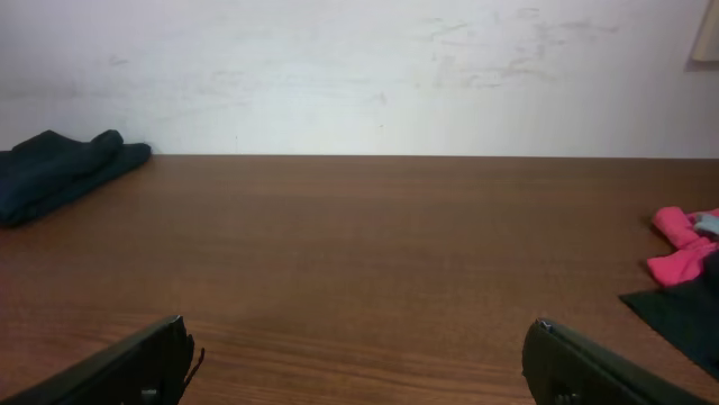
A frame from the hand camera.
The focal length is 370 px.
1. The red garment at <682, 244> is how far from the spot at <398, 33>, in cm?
42.6 cm
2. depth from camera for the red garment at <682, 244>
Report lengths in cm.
35.8 cm
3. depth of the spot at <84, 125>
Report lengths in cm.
71.1 cm
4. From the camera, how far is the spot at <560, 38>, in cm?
50.0 cm
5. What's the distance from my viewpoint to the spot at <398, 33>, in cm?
53.1 cm
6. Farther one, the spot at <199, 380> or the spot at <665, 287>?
the spot at <665, 287>
